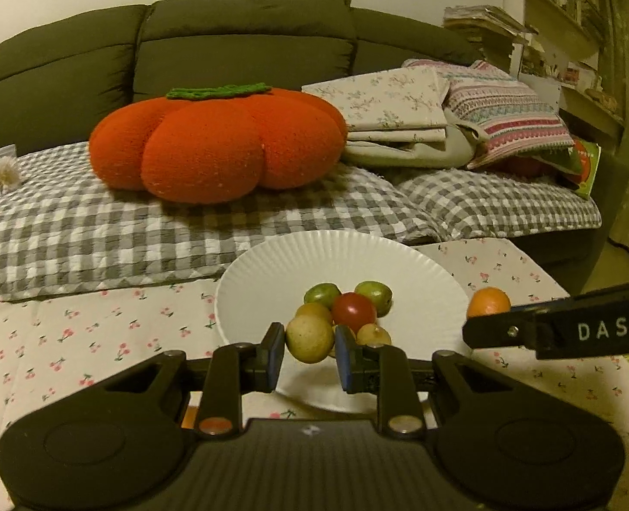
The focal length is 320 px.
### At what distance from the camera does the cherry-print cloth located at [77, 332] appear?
~9.3 in

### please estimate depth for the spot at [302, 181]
~14.2 in

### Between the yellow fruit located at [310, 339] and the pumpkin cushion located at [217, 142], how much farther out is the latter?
~5.5 in

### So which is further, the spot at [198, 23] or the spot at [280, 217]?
the spot at [198, 23]

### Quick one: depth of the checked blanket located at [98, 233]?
~11.3 in

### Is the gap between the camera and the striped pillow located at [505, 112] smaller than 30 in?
yes

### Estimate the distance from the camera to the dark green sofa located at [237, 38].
~26.6 in

